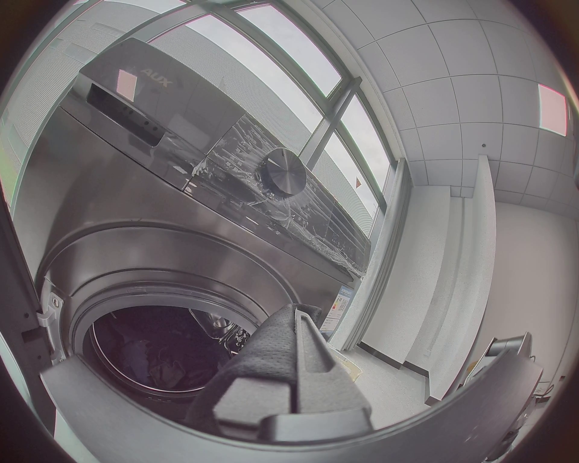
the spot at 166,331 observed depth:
11.5 in
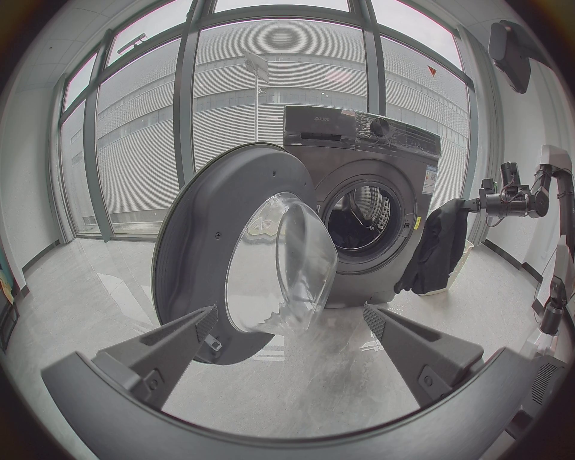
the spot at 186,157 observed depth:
39.7 in
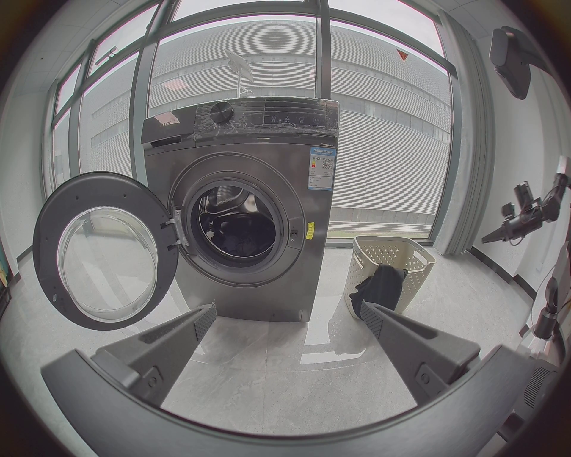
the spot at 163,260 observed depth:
16.0 in
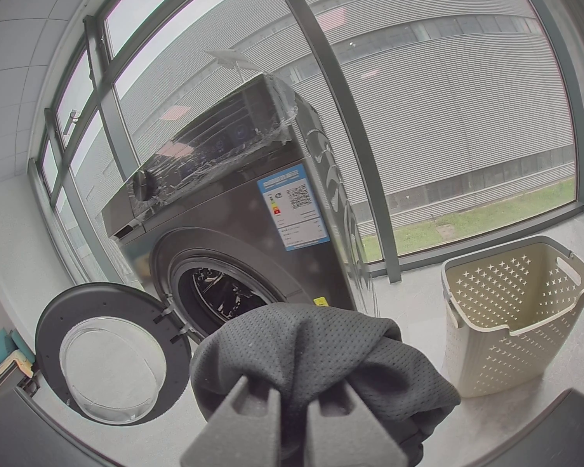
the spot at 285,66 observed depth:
30.4 in
